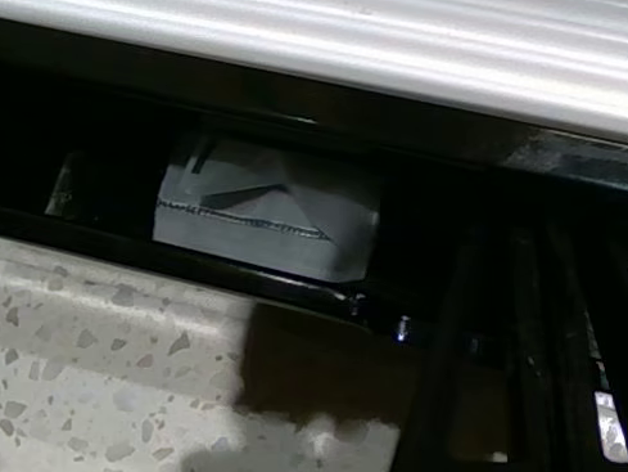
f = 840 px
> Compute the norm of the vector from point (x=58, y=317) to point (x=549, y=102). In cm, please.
About 11.9 cm.
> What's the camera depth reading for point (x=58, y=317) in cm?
About 18.2 cm.
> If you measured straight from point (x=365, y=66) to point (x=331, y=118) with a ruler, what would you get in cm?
About 0.8 cm.
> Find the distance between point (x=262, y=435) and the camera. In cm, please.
About 16.6 cm.
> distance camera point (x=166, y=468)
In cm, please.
About 16.8 cm.
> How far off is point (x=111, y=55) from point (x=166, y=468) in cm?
About 8.6 cm.
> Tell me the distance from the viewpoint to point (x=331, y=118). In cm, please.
About 10.7 cm.
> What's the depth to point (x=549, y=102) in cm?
About 10.0 cm.
